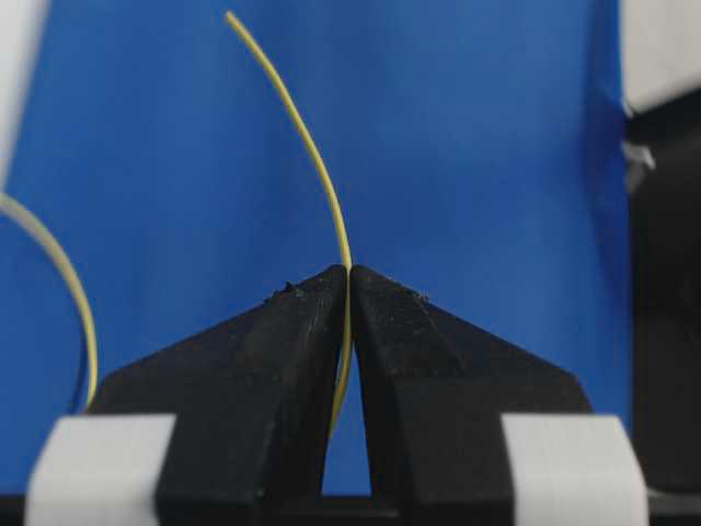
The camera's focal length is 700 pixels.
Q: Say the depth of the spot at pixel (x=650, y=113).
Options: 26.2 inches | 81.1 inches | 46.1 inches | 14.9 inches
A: 14.9 inches
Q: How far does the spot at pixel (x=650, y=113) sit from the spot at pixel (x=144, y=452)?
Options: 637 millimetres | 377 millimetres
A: 377 millimetres
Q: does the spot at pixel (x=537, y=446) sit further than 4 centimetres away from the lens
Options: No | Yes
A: Yes
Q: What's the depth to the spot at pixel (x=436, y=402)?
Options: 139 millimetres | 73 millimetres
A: 73 millimetres
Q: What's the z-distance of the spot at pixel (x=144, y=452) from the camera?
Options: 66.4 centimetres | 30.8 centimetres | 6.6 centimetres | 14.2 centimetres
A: 6.6 centimetres
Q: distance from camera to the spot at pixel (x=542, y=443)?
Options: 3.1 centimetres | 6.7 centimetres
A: 6.7 centimetres
